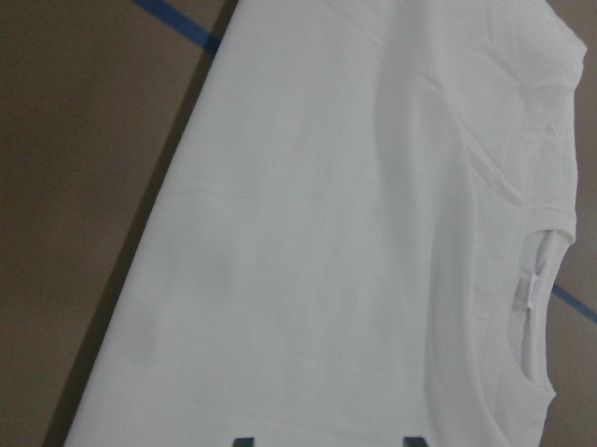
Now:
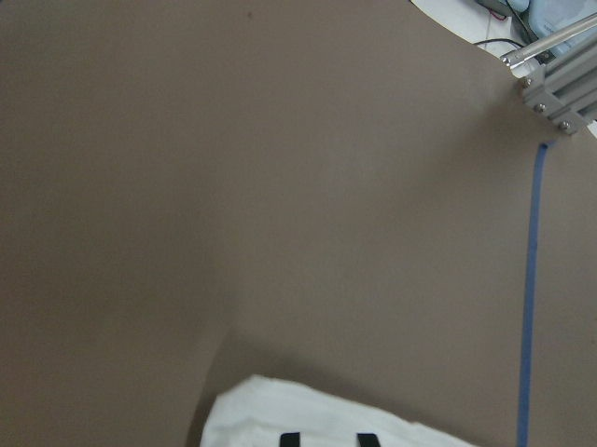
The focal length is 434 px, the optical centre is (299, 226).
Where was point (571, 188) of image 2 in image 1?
out of view
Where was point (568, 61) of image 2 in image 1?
out of view
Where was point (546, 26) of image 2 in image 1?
out of view
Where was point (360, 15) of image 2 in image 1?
out of view
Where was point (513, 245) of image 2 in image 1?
out of view
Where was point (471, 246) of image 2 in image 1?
out of view
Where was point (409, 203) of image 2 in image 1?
out of view
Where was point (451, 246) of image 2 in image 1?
out of view
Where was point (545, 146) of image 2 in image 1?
out of view
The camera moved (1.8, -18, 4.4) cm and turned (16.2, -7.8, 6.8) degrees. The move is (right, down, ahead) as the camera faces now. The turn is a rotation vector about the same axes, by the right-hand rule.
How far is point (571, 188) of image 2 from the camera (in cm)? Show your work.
In image 1: out of view, so can't triangulate
Depth by eye: about 40.1 cm
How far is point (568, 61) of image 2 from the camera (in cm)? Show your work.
In image 1: out of view, so can't triangulate
Depth by eye: about 36.9 cm
